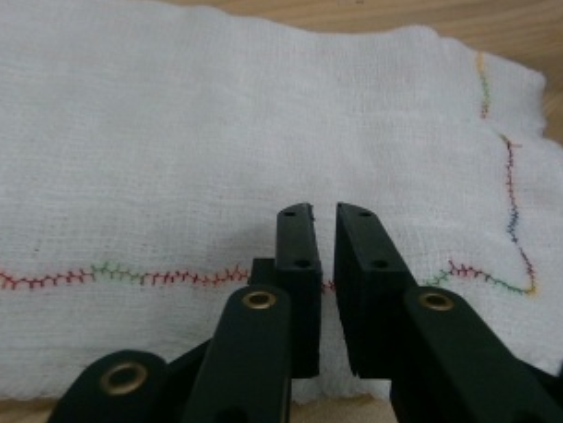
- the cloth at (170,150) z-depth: 0.125 metres
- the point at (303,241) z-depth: 0.083 metres
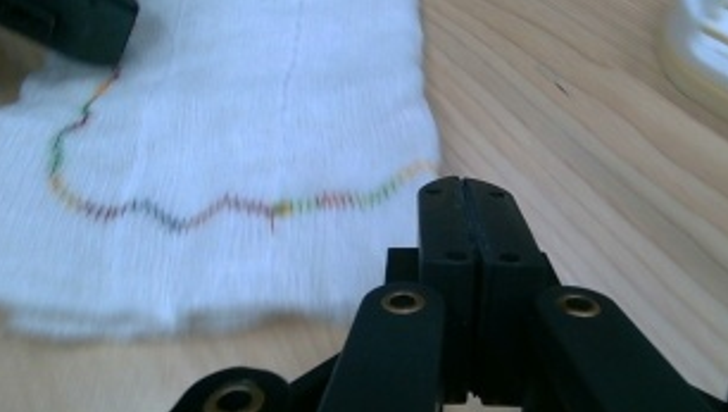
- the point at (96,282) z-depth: 0.149 metres
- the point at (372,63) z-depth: 0.176 metres
